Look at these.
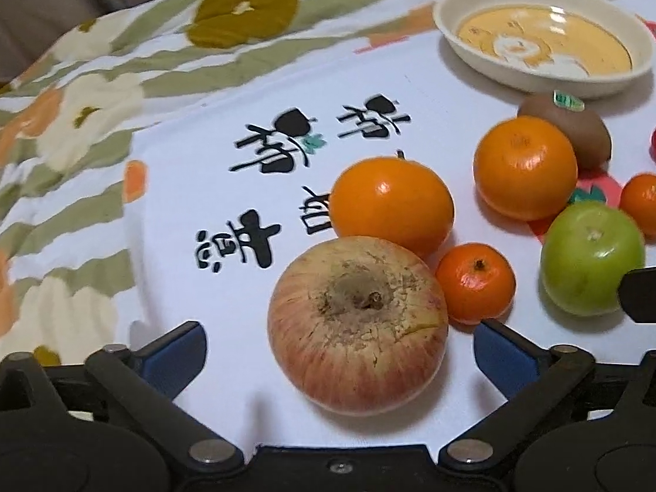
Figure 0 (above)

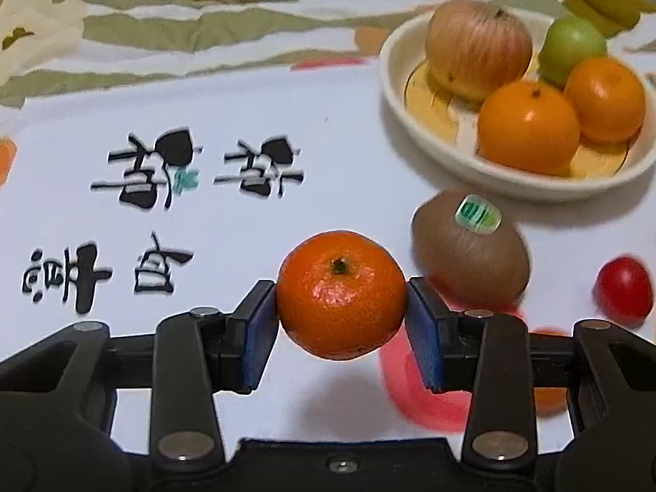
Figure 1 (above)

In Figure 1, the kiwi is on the right.
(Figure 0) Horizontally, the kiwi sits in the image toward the right.
